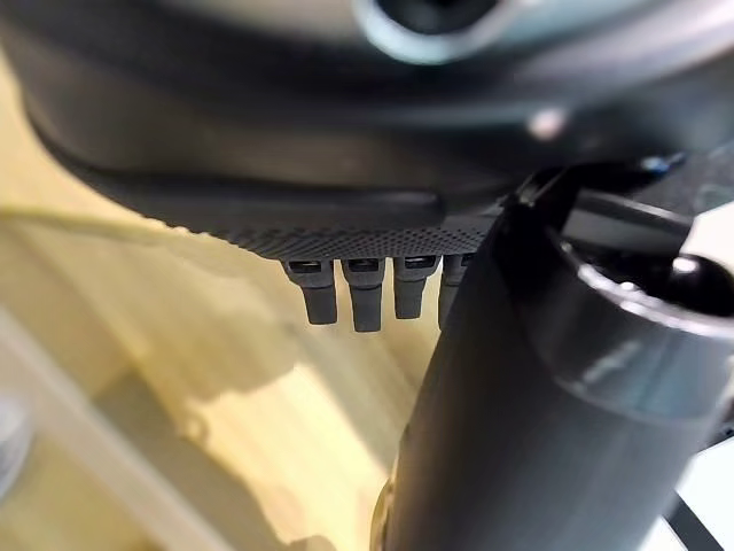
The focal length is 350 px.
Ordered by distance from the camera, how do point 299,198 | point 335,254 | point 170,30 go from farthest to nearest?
point 335,254 → point 299,198 → point 170,30

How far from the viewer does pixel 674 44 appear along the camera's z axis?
1.62 inches

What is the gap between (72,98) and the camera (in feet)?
0.158

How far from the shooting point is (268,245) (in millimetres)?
85

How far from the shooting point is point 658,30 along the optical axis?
4.0 centimetres

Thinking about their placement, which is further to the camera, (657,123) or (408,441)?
(408,441)

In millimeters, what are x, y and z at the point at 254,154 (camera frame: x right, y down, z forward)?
(-21, -21, 55)

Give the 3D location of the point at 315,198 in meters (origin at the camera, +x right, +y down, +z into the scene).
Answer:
(-0.012, -0.017, 0.063)

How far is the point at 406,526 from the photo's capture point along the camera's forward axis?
7.8cm

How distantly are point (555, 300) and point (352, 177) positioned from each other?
38 millimetres

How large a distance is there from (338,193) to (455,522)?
0.219 feet

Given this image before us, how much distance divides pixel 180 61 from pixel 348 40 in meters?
0.021

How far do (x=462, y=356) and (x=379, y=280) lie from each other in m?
0.080

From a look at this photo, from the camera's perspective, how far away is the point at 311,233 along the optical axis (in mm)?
77

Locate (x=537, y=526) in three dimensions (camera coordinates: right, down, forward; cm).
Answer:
(2.7, 4.1, 6.0)

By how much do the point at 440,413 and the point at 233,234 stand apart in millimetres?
57

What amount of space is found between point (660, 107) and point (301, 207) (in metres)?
0.056

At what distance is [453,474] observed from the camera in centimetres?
6.6

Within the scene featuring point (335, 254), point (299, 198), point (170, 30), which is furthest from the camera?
point (335, 254)

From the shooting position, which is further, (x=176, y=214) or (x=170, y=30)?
(x=176, y=214)

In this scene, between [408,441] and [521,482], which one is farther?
[408,441]

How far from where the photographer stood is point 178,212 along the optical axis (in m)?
0.065

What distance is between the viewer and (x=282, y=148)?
0.054 metres
